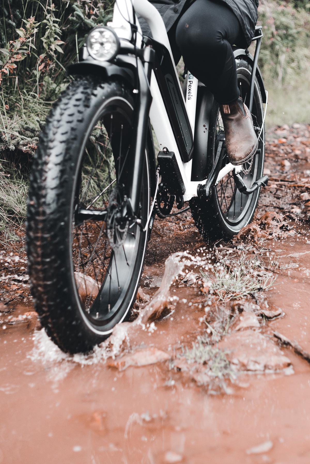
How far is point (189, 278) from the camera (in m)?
3.72
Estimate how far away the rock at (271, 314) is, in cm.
350.4
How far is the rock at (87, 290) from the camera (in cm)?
361.4
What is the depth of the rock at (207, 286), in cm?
364.5
